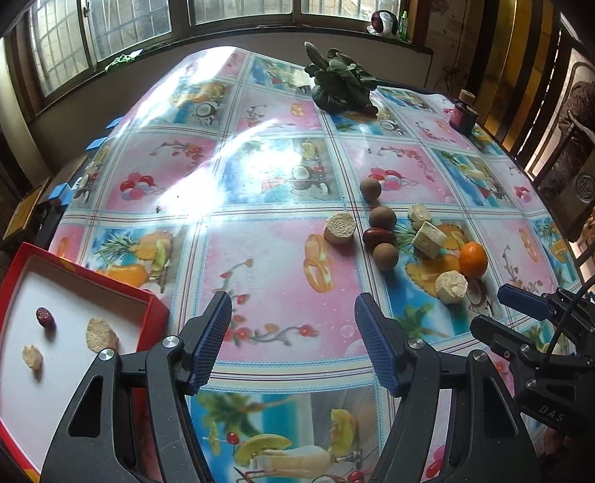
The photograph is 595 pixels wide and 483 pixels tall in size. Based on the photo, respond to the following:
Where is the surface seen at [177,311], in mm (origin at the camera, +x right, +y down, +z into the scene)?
(-94, 55, 162)

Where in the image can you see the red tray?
(23, 263)

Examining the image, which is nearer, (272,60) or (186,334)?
(186,334)

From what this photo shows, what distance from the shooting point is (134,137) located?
248 millimetres

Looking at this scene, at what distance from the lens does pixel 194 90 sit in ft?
0.999

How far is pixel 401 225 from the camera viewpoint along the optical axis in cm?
21.6

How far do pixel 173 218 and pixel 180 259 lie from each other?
2.10 inches

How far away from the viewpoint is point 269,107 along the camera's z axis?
0.347m

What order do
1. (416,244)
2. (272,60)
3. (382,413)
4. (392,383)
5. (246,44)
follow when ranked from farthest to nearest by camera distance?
(246,44) → (272,60) → (416,244) → (382,413) → (392,383)

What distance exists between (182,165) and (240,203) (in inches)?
4.29

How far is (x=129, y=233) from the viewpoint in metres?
0.204

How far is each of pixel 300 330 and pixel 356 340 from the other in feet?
0.134

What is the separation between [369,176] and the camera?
254 millimetres

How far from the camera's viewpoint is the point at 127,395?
0.176ft

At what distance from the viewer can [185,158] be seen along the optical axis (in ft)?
0.861

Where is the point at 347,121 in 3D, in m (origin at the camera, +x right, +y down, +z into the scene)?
(0.082, -0.193, 0.339)

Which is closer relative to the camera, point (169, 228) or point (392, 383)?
point (392, 383)

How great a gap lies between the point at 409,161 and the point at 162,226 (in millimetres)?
313
